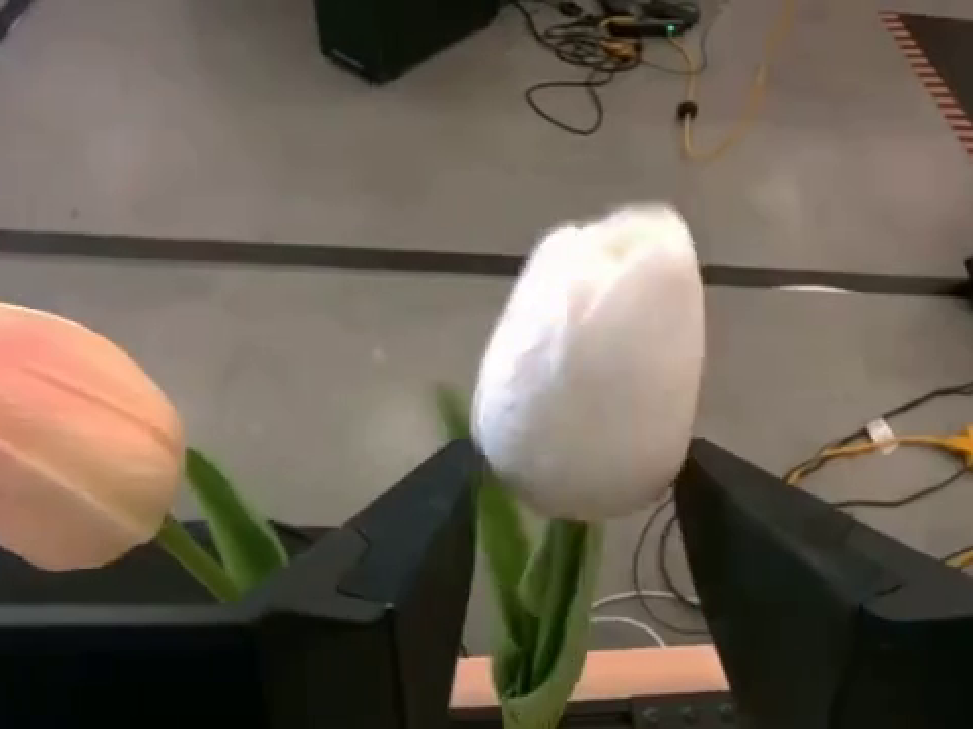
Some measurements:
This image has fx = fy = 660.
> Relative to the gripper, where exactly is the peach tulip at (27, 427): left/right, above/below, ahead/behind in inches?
left by 3.3, up by 0.5, back by 0.4
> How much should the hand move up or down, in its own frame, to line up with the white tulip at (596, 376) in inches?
up by 0.8
